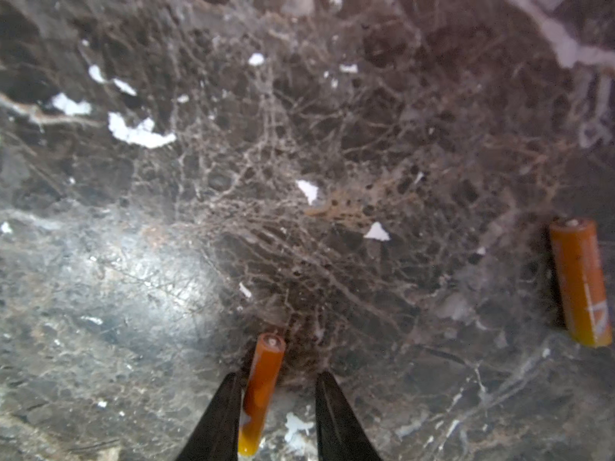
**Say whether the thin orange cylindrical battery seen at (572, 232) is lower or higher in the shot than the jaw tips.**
higher

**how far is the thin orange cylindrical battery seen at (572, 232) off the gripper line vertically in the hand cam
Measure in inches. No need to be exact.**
2 inches up

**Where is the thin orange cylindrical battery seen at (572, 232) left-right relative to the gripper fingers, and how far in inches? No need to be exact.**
4 inches right

